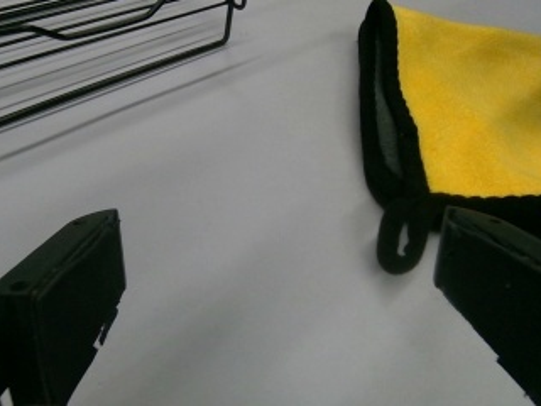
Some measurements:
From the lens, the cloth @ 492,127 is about 0.241 meters away.
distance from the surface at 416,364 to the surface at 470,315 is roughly 0.084 meters
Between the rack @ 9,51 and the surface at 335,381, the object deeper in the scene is the rack @ 9,51.
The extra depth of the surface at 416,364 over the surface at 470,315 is 0.071 meters.
